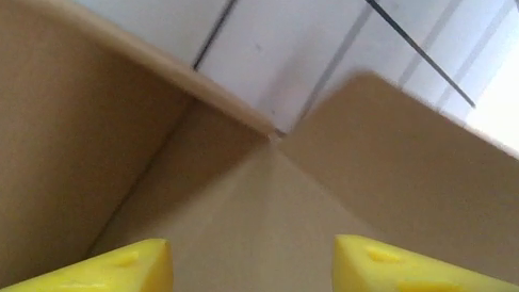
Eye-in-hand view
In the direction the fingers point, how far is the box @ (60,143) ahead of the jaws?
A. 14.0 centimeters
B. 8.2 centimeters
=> B. 8.2 centimeters
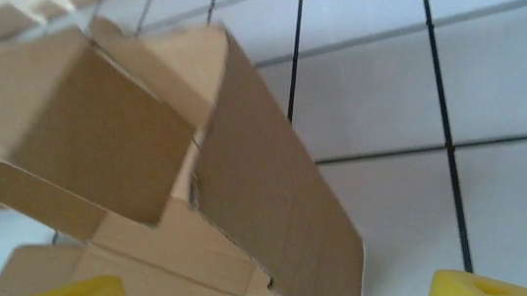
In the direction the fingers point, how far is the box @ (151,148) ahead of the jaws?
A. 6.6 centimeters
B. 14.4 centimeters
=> A. 6.6 centimeters
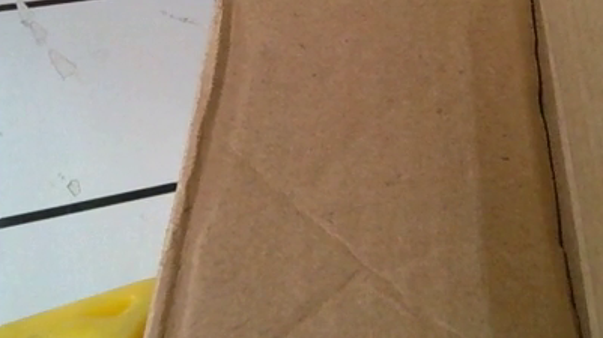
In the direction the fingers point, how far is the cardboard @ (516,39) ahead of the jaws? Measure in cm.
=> 1.1 centimeters
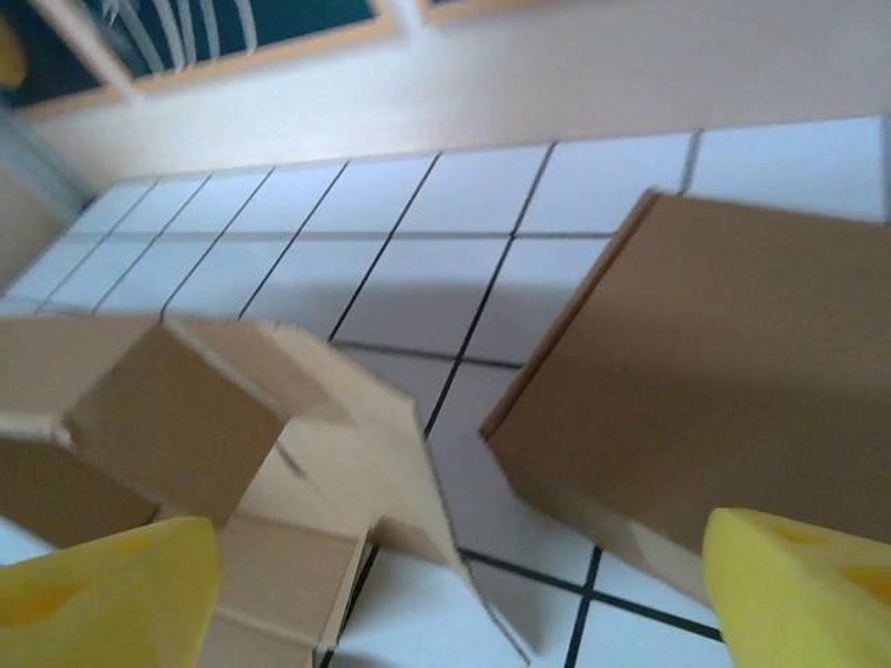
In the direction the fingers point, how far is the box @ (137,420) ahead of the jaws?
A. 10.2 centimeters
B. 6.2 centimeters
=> B. 6.2 centimeters
